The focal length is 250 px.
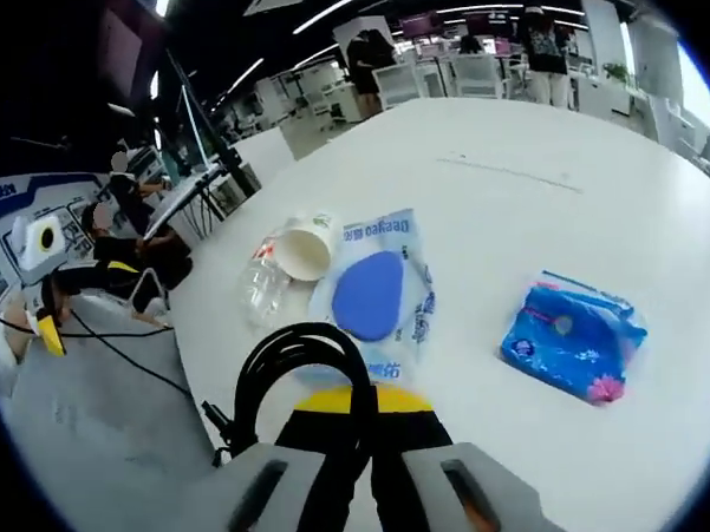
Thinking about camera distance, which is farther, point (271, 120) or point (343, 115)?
point (271, 120)

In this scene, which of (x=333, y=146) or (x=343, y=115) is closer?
(x=333, y=146)

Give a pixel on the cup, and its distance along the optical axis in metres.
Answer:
(307, 245), 0.278 metres

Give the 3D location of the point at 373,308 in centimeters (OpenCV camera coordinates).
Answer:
(1.9, 4.2, 24.5)

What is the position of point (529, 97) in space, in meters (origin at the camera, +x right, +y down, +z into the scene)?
(1.980, -1.997, 1.841)

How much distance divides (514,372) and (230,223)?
658mm

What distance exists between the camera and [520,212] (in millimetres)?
271

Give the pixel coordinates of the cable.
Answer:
(298,349)

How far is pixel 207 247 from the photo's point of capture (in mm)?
558

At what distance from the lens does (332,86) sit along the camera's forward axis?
13.008 ft

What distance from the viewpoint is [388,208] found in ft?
1.220

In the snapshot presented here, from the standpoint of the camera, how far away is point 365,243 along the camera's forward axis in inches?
12.44

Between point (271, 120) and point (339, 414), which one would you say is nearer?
point (339, 414)

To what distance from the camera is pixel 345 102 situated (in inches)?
143.41

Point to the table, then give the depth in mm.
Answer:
[541, 155], 345 mm

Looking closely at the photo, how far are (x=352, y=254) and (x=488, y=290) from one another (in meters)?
0.166

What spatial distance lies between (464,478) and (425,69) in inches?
149.72

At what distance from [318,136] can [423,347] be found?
178.08 inches

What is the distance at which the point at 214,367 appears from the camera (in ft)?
0.905

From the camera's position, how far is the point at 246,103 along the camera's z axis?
14.428ft
